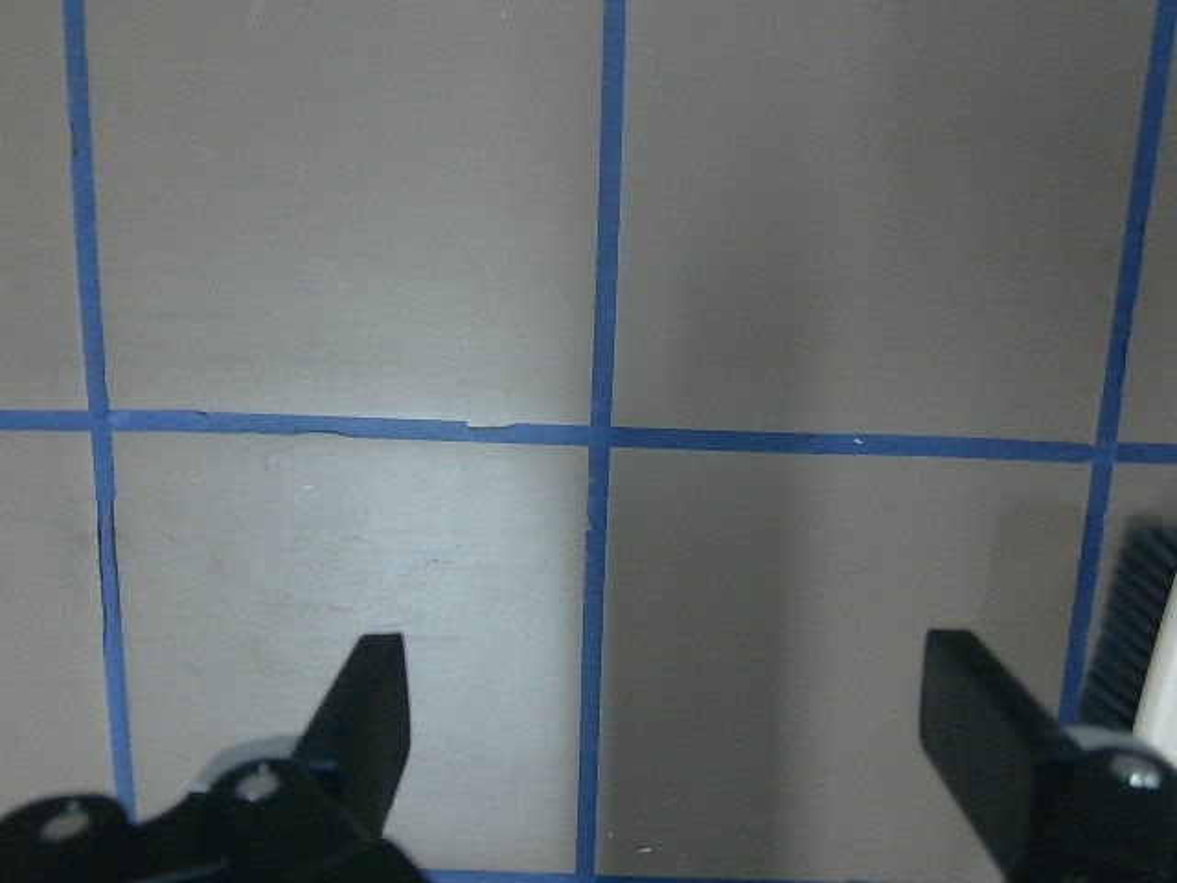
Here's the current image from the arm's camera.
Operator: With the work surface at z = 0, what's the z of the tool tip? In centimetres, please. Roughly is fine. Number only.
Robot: 25
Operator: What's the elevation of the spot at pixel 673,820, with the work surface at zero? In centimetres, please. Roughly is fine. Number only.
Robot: 0
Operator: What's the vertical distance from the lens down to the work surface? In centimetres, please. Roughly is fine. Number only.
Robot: 40
